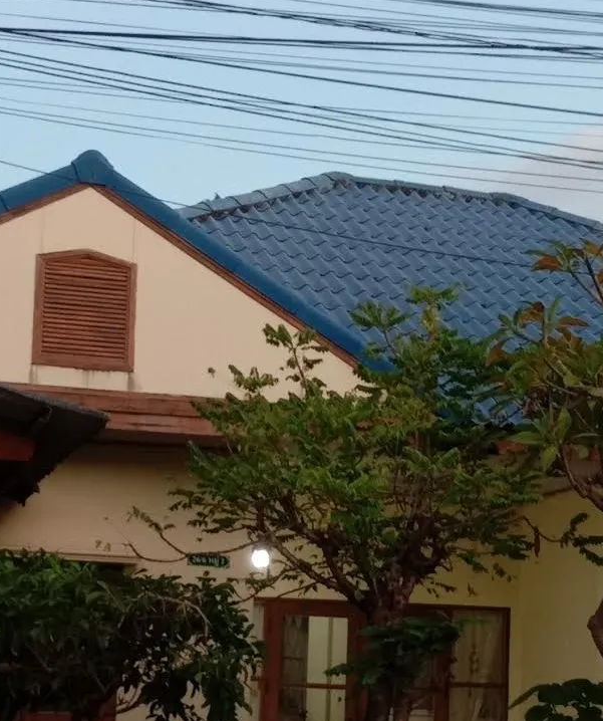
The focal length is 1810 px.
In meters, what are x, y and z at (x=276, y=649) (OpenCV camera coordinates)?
(-0.17, 2.00, 12.60)

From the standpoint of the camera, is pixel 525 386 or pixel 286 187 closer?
pixel 525 386

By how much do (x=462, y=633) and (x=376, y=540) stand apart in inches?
142

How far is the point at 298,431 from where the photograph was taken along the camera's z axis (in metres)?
9.39

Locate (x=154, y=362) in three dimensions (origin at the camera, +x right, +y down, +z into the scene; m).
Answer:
(-0.97, 0.01, 11.99)

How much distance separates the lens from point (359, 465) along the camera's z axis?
30.5 feet

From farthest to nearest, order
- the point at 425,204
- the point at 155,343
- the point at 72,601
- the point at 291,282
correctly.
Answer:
the point at 425,204, the point at 291,282, the point at 155,343, the point at 72,601

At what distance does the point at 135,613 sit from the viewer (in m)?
8.82

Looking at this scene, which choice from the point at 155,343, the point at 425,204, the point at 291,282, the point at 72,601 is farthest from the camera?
the point at 425,204

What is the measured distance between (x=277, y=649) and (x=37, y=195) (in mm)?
3505

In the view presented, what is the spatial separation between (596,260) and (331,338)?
125 inches

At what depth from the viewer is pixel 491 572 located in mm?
12081

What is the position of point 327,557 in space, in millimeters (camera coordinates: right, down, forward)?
(139, 1044, 9620)

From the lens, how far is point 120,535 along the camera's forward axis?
12.2 meters

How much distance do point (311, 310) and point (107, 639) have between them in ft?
13.5

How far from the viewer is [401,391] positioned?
9.56 metres

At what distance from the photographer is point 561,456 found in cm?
903

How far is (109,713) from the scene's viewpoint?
11.8 meters

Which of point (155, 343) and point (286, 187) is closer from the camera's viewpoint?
point (155, 343)

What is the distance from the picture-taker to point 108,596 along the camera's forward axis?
874cm

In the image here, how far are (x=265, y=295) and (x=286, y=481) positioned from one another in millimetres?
3136

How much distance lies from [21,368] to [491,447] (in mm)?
3455

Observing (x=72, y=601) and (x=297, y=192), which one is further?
(x=297, y=192)
